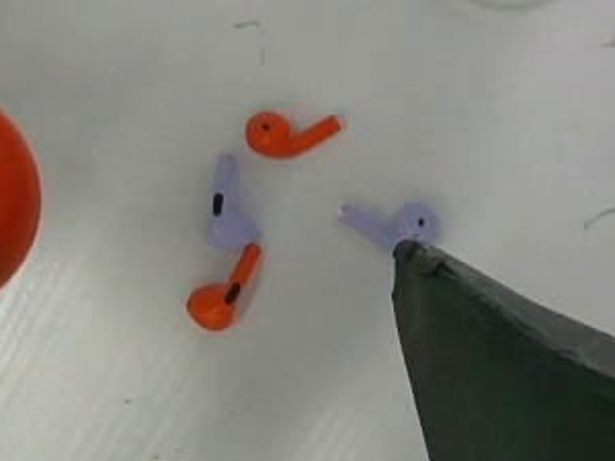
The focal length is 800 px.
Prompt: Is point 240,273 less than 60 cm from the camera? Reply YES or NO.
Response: YES.

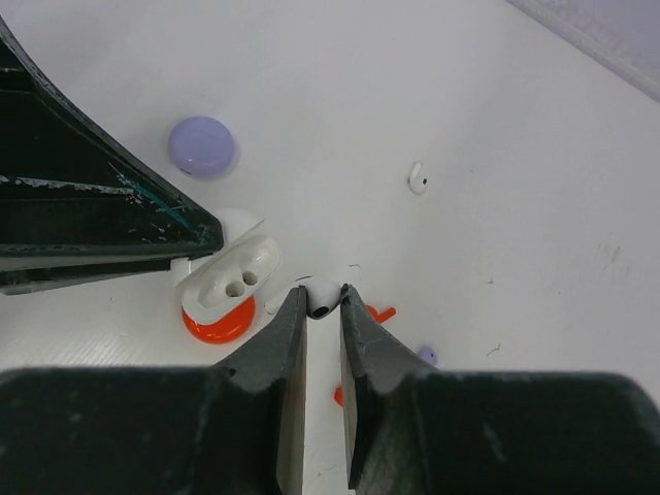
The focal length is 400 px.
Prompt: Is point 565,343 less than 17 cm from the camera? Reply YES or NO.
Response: NO.

